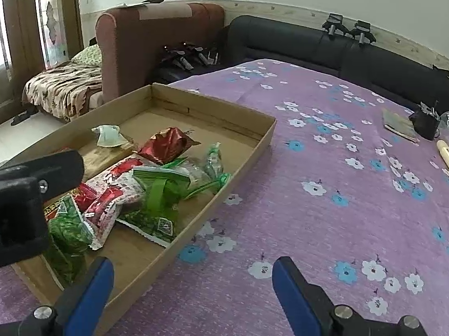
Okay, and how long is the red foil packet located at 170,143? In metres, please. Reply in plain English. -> End to end, the red foil packet located at 170,143 spans about 0.045 metres.
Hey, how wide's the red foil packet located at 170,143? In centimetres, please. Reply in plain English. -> The span of the red foil packet located at 170,143 from edge to edge is 3.1 centimetres.
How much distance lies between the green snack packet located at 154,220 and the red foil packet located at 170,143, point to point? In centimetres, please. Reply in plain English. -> As the crow flies, the green snack packet located at 154,220 to the red foil packet located at 170,143 is 8.9 centimetres.
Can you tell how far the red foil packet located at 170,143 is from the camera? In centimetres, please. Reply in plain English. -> In camera coordinates, the red foil packet located at 170,143 has a depth of 24.9 centimetres.
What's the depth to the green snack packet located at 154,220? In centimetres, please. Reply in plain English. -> Looking through the camera, the green snack packet located at 154,220 is about 19.4 centimetres away.
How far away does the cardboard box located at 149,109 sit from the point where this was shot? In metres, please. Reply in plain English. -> The camera is separated from the cardboard box located at 149,109 by 0.374 metres.
